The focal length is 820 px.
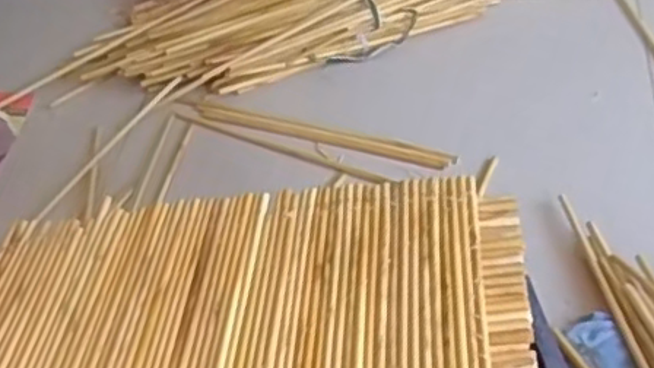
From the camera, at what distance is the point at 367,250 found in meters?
0.668

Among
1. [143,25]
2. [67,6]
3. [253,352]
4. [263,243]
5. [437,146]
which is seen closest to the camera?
[253,352]

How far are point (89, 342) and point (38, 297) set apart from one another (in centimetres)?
8.3

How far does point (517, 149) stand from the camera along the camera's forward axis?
1211 mm

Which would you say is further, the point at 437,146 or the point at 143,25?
the point at 143,25

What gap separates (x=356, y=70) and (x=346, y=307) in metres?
0.767

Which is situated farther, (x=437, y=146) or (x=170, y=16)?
(x=170, y=16)

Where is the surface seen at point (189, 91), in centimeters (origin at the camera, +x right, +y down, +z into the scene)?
(-22.6, -15.2, 134.3)

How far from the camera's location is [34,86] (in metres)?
1.418

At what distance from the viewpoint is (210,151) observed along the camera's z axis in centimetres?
124.6

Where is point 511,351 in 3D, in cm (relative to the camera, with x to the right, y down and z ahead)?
(12.8, 11.6, 56.9)

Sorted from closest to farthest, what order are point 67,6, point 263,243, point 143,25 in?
point 263,243
point 143,25
point 67,6

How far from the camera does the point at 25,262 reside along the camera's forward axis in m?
0.737

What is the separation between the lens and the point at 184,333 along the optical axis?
635 mm

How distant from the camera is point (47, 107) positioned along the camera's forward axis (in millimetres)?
1375

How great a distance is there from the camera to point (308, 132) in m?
1.251

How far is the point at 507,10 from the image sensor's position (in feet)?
4.627

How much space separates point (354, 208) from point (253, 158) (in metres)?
0.530

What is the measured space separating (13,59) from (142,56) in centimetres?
75.3

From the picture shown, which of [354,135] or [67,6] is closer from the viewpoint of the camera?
[354,135]

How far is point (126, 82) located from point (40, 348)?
0.792m

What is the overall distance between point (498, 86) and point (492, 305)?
751 mm

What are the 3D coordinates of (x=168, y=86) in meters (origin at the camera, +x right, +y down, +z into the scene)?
(-0.262, -0.160, 1.355)
